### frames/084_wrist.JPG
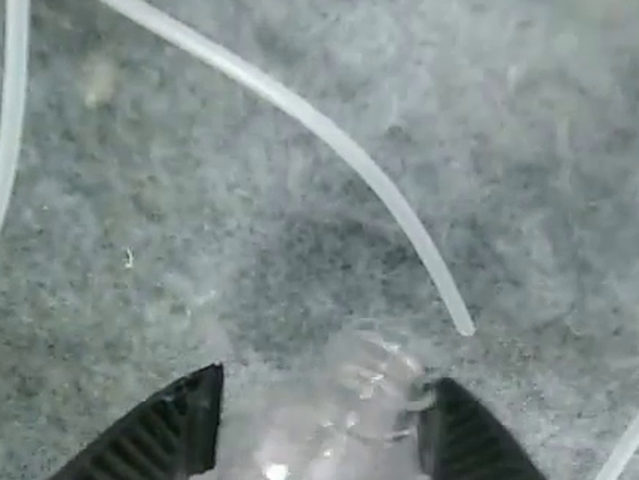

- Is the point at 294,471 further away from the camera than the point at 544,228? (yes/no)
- Yes.
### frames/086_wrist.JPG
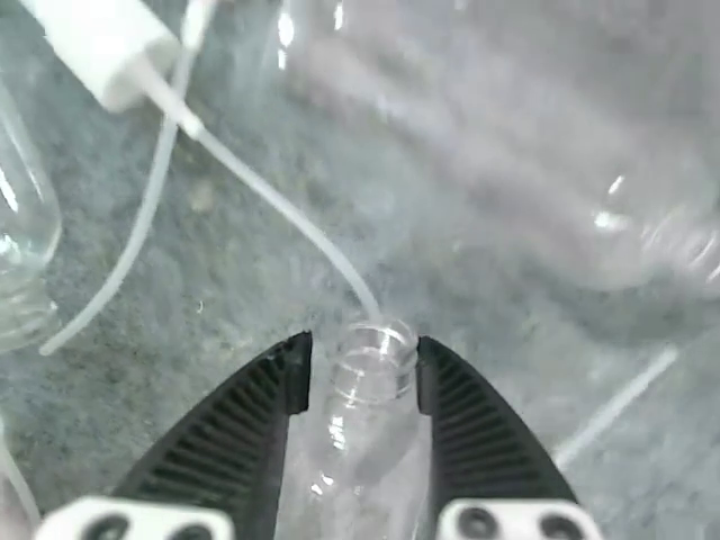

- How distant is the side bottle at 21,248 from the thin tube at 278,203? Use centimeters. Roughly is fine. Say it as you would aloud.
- Eight centimetres.
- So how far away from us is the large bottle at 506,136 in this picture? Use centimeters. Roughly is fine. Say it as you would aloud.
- Thirteen centimetres.
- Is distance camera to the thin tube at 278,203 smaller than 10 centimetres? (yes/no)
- No.
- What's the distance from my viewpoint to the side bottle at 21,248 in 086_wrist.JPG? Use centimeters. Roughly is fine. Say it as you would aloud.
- Fifteen centimetres.
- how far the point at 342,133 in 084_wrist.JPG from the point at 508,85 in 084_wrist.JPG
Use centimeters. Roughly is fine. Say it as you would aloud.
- Three centimetres.
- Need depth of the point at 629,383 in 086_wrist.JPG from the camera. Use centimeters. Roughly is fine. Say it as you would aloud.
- Fifteen centimetres.
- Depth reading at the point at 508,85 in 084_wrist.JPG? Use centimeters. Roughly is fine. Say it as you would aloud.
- Twelve centimetres.
